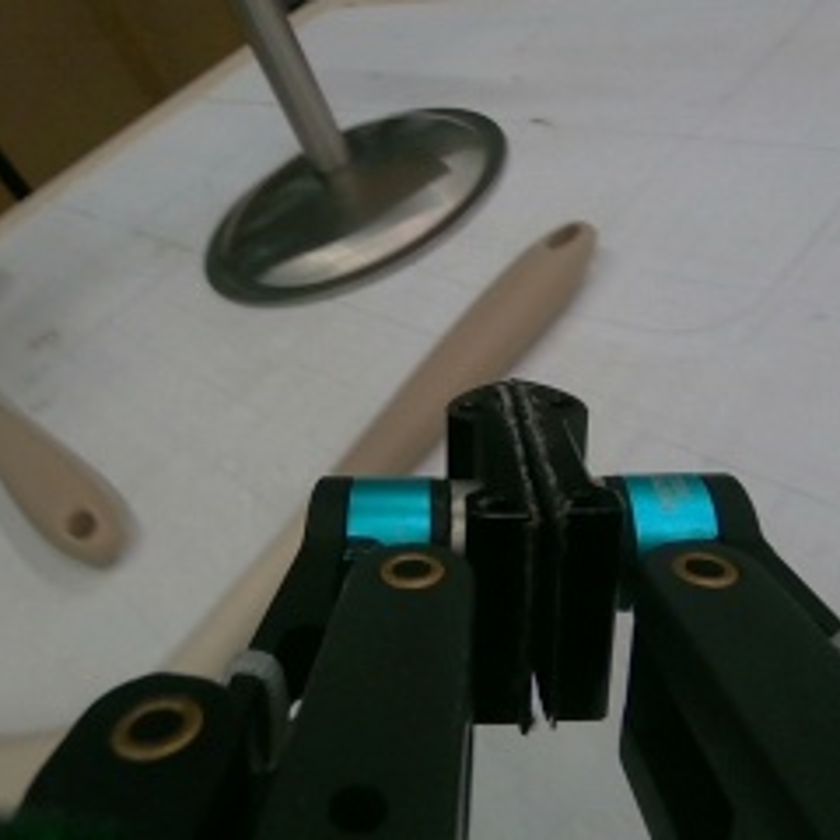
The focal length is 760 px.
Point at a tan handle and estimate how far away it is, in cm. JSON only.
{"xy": [68, 498], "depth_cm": 24.3}
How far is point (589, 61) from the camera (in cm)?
35.9
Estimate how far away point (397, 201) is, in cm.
31.5
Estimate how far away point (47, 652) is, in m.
0.222
